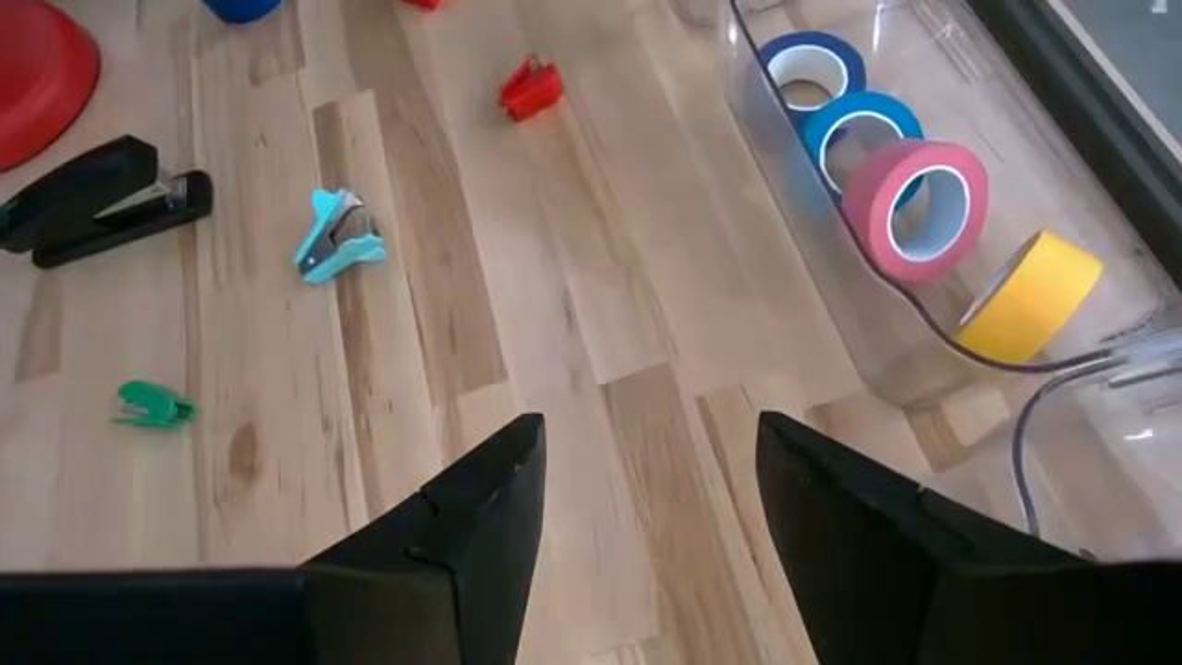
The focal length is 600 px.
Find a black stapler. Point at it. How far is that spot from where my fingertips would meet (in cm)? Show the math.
Where the fingertips would meet: at (658, 436), depth ≈ 10.9 cm
Black stapler: at (104, 202), depth ≈ 36.5 cm
Forward = object depth − fingertip depth = 36.5 − 10.9 = 25.6 cm
Right of the fingertips ≈ -31.5 cm
Down from the fingertips ≈ -9.9 cm
Straight-line distance = √(forward² + right² + down²) = √(25.6² + (-31.5)² + (-9.9)²) = 41.8 cm
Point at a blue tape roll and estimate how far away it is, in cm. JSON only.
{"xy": [872, 104], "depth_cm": 28.3}
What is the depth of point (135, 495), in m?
0.331
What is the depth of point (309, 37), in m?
0.435
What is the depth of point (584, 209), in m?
0.348
